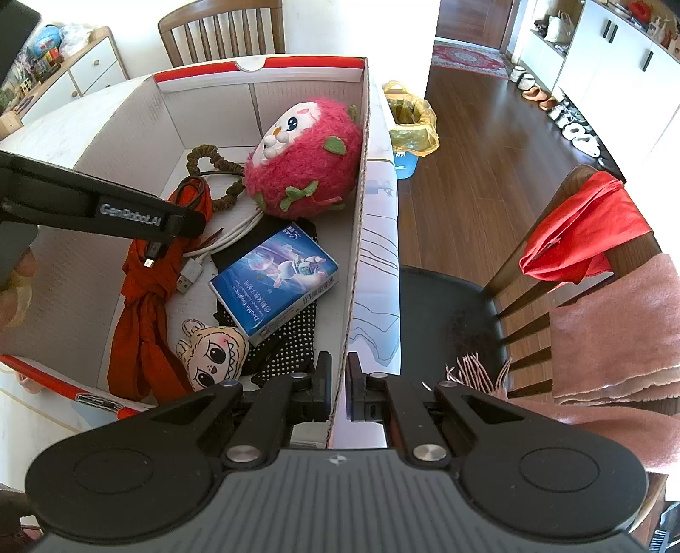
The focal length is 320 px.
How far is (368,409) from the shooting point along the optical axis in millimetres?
89

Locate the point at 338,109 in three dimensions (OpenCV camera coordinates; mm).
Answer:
(1, -121, 199)

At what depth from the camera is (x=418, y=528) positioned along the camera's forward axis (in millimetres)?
36

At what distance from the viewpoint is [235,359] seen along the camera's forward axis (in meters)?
0.18

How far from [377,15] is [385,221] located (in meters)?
1.07

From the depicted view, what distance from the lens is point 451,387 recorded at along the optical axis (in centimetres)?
8.4

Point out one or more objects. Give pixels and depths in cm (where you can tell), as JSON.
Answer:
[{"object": "black dotted fabric", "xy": [288, 345], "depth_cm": 20.5}, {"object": "cardboard box", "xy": [353, 237]}]

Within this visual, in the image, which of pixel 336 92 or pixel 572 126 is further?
pixel 572 126

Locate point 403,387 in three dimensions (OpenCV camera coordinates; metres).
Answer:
(0.019, 0.030, 0.087)

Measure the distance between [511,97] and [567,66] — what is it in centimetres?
53.8

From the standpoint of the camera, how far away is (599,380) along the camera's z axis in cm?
26.4

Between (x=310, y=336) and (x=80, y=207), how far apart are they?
159mm

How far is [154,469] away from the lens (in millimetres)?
45

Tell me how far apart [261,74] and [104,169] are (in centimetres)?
15.5

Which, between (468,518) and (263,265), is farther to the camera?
(263,265)

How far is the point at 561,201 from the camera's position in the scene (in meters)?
0.34

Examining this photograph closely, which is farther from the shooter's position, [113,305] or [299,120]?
[113,305]

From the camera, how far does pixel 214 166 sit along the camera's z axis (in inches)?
10.76
